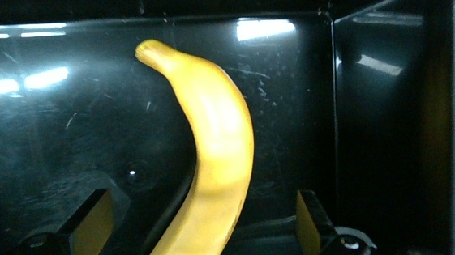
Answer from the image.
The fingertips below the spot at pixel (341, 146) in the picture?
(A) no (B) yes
B

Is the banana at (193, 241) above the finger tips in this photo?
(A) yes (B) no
B

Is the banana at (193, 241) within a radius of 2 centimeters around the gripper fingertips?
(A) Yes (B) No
B

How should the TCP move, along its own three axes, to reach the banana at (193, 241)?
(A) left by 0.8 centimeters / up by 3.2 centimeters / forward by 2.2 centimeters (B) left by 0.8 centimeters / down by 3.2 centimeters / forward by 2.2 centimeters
B

